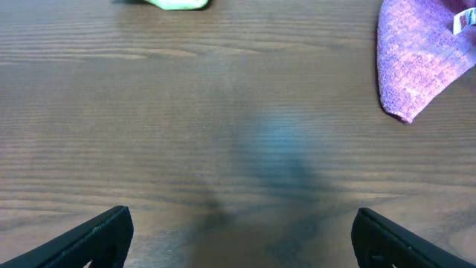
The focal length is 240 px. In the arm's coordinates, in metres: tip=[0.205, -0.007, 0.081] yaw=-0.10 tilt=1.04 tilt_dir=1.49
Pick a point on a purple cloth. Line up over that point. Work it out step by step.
Purple cloth: at (425, 56)
Going straight down, the gripper lands at: (240, 253)
Offset right in the image: about 0.206 m
Offset up in the image: about 0.199 m
Image right, in the arm's axes = (cos(yaw), sin(yaw)) = (cos(-0.10), sin(-0.10)) = (0.995, -0.100)
Image up, in the arm's axes = (-sin(yaw), cos(yaw)) = (0.100, 0.995)
Move = offset right * image right + offset up * image up = 0.206 * (0.995, -0.100) + 0.199 * (0.100, 0.995) = (0.225, 0.177) m
Target = tip + move = (0.205, -0.007) + (0.225, 0.177) = (0.430, 0.170) m
Length of the move = sqrt(0.225^2 + 0.177^2) = 0.286 m
Lined up to begin with (within 0.02 m)? 0.286 >= 0.02, so no
